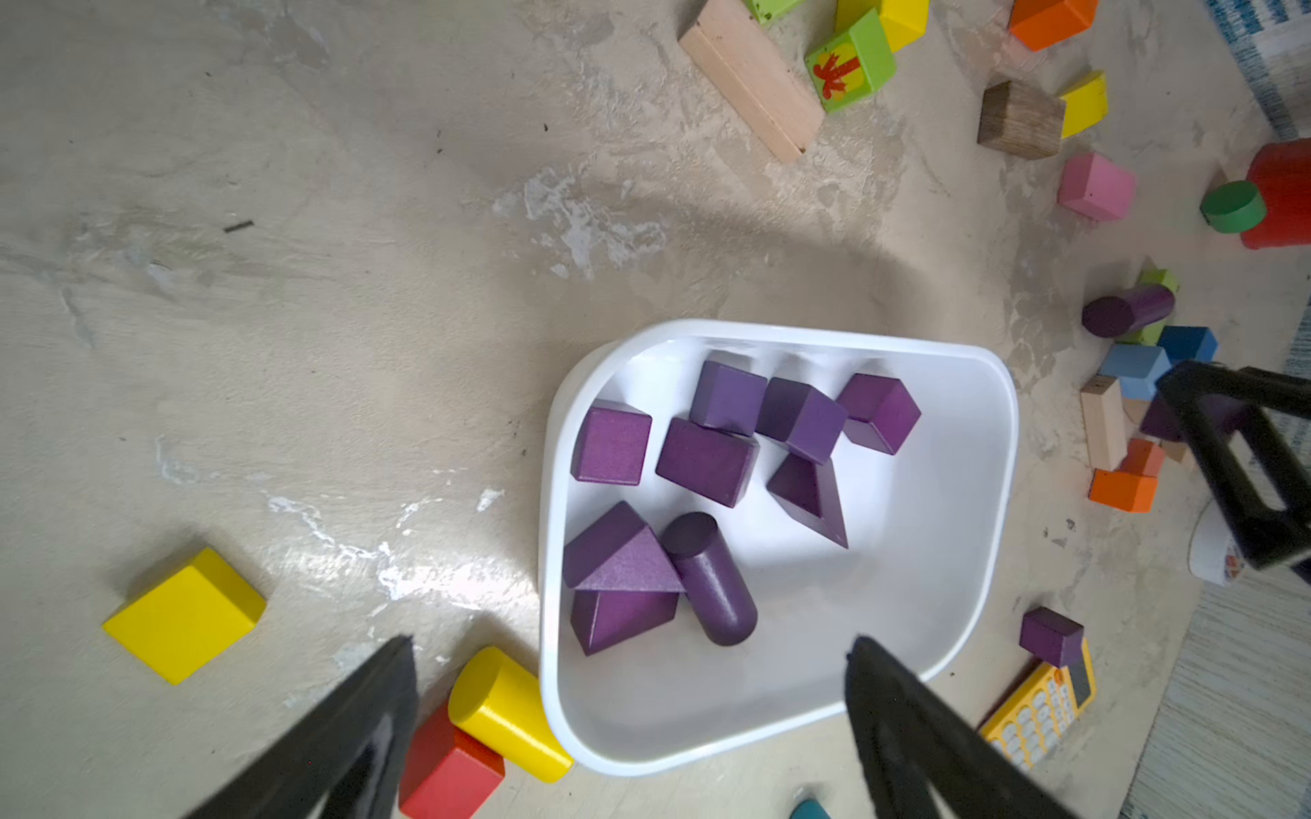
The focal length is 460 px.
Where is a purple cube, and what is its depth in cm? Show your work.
Position in the image: (876, 399)
Edges: (857, 443), (896, 378)
Apparent span = √((896 - 857)² + (443 - 378)²) = 76 px
Real span ≈ 3.9 cm
Depth = focal length · real span / apparent span = 460 · 3.9 / 76 = 23.6 cm
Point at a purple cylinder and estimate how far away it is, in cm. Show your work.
Position in the image: (717, 590)
Edges: (680, 517), (741, 641)
Apparent span = √((741 - 680)² + (641 - 517)²) = 138 px
Real span ≈ 6.5 cm
Depth = focal length · real span / apparent span = 460 · 6.5 / 138 = 21.7 cm
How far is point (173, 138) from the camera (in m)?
0.147
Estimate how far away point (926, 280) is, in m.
0.285
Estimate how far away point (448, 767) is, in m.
0.183
